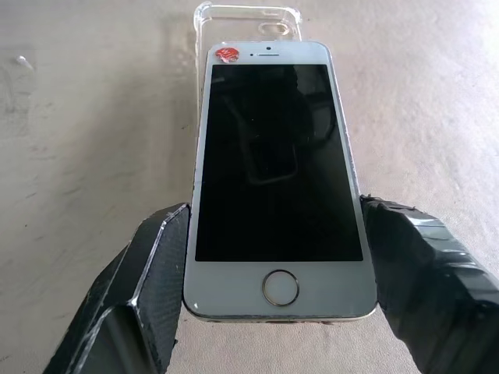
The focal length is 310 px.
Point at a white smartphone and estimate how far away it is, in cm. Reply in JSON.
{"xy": [277, 249], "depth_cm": 9.2}
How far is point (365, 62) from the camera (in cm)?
18.5
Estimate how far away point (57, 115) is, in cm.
14.6
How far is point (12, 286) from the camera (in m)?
0.113
